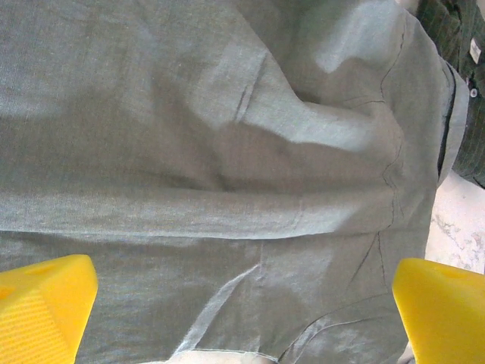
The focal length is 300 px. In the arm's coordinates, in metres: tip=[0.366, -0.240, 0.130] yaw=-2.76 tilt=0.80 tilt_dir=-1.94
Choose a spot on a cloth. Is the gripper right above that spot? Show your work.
Cloth: pixel (243, 157)
Spot straight below the gripper: (149, 233)
Error right in the picture: about 0.076 m
Error up in the picture: about 0.053 m
Picture right, in the arm's axes = (cos(yaw), sin(yaw)) = (cos(-2.76), sin(-2.76)) = (-0.928, -0.372)
Picture up, in the arm's axes = (-sin(yaw), cos(yaw)) = (0.372, -0.928)
Move = error right * picture right + error up * picture up = 0.076 * (-0.928, -0.372) + 0.053 * (0.372, -0.928) = (-0.051, -0.077) m
New position = tip + move = (0.366, -0.240) + (-0.051, -0.077) = (0.315, -0.317) m
Length of the move = sqrt((-0.051)^2 + (-0.077)^2) = 0.092 m
Lined up (within 0.02 m)? 0.092 >= 0.02, so no
